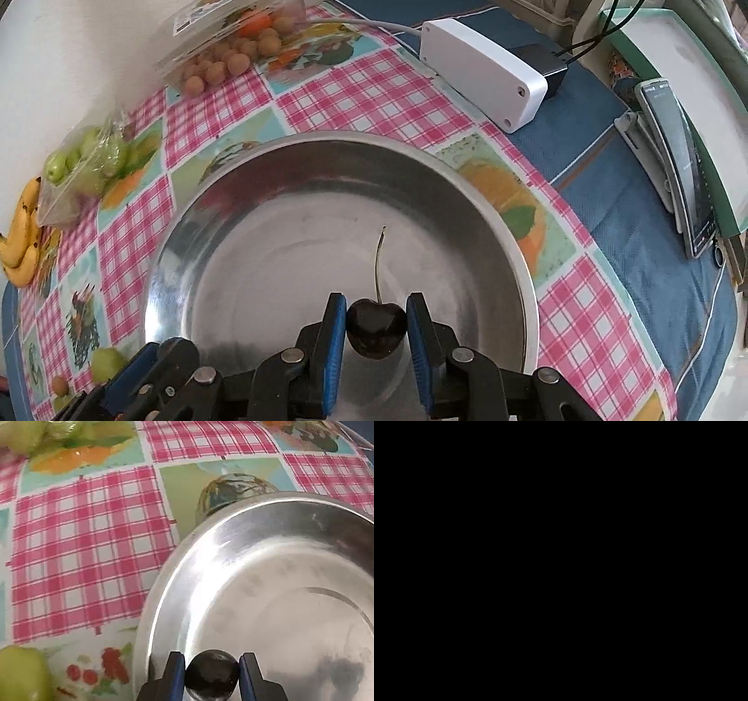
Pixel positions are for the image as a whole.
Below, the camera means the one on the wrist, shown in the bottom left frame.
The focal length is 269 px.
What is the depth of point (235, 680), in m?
0.118
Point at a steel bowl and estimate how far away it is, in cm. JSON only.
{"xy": [292, 526], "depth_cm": 18.1}
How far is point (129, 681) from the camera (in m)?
0.143
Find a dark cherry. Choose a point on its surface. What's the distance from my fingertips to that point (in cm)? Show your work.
Where the fingertips would meet: pixel (208, 658), depth ~ 13.1 cm
Dark cherry: pixel (212, 680), depth ~ 11.6 cm
Forward = object depth - fingertip depth = 11.6 - 13.1 = -1.5 cm
Right of the fingertips ~ 0.2 cm
Down from the fingertips ~ 0.6 cm
Distance = sqrt(forward**2 + right**2 + down**2) = sqrt((-1.5)**2 + 0.2**2 + 0.6**2) = 1.6 cm
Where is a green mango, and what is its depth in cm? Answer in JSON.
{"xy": [21, 694], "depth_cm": 10.1}
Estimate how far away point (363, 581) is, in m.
0.190
